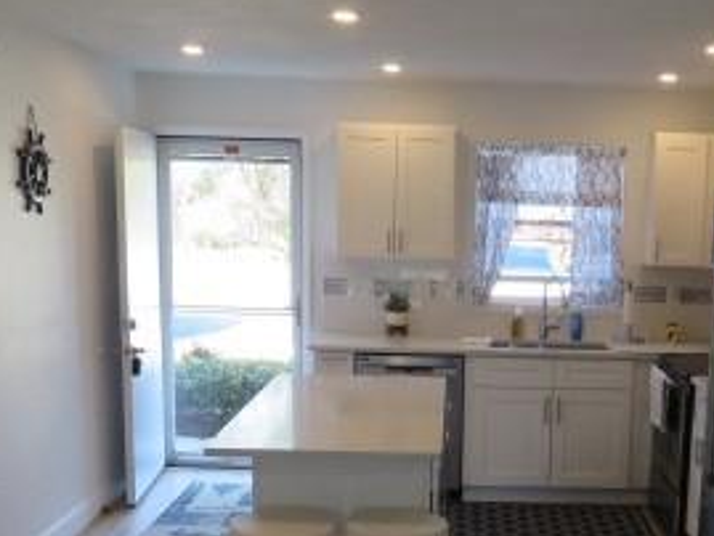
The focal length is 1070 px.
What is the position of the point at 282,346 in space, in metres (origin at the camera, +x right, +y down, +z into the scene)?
(-0.45, 0.50, 6.76)

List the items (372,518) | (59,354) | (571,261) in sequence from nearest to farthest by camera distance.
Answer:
(372,518)
(59,354)
(571,261)

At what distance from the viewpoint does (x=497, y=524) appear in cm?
559

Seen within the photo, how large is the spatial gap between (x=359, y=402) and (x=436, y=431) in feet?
2.08

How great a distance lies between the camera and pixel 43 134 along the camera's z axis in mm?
5182

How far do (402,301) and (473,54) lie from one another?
178 centimetres

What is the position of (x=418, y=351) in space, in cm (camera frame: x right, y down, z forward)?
(34, 47, 597)

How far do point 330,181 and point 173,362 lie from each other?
4.95 ft

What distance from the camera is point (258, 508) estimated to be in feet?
11.9

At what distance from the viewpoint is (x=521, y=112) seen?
6359 millimetres

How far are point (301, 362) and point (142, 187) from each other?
1.44 metres

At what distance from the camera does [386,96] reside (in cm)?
649

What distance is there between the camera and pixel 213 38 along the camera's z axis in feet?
16.6

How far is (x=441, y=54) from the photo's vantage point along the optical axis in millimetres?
5174

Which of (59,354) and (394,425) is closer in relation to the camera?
(394,425)

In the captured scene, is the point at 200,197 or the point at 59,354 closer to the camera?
the point at 59,354

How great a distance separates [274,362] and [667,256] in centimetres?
252

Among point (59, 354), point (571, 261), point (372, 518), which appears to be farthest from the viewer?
point (571, 261)

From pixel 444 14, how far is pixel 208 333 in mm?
3307

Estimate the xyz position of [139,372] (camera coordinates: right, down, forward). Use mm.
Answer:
(-1158, 578, 5911)

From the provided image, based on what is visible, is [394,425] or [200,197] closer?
[394,425]

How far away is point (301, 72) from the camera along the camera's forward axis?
6194 mm

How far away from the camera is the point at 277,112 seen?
6566mm
